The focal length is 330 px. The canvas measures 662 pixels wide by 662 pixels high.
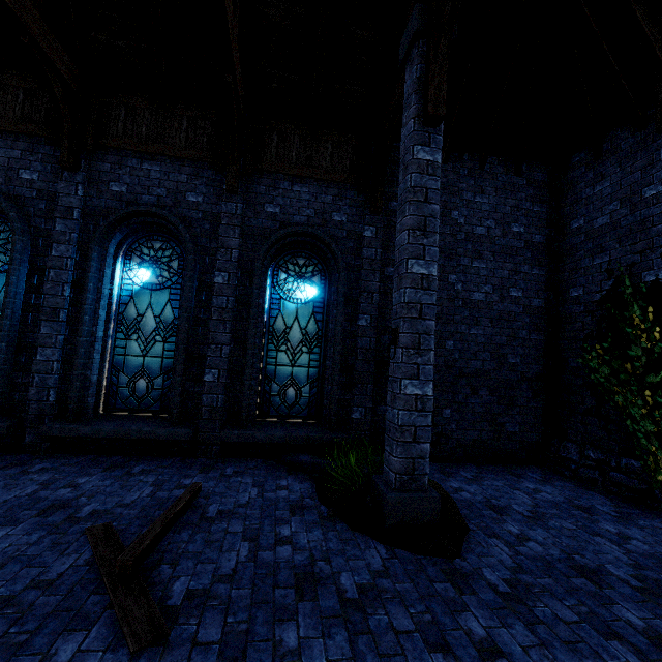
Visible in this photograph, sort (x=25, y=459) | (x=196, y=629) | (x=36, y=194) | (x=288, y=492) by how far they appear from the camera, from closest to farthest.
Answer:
(x=196, y=629), (x=288, y=492), (x=25, y=459), (x=36, y=194)

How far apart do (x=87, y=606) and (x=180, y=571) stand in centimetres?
71

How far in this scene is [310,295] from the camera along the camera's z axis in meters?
7.36

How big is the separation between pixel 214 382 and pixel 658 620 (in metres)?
6.46

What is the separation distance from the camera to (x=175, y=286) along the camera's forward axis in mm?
6926

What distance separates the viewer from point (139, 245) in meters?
6.87

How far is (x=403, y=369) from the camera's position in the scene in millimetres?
4270

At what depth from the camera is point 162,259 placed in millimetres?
6922

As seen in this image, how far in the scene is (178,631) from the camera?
8.04 feet

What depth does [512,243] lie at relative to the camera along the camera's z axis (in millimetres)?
7809

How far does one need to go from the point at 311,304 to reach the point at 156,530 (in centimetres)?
492

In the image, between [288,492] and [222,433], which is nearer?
[288,492]

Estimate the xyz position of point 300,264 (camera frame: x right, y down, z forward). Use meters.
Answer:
(-0.68, -1.49, 7.38)

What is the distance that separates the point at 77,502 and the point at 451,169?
30.2 feet

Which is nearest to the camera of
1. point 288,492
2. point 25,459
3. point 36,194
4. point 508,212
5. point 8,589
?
point 8,589

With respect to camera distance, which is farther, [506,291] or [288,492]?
[506,291]

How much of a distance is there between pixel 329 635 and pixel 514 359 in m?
6.83

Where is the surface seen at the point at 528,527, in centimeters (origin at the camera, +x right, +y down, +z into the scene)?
(267, 266, 449)

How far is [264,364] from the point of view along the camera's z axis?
710 centimetres

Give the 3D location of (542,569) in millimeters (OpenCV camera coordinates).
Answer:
(2265, 2553, 3545)

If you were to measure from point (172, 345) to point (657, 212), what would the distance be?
9.36 m

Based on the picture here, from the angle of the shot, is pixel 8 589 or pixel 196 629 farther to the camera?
pixel 8 589

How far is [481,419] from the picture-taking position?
7379 millimetres
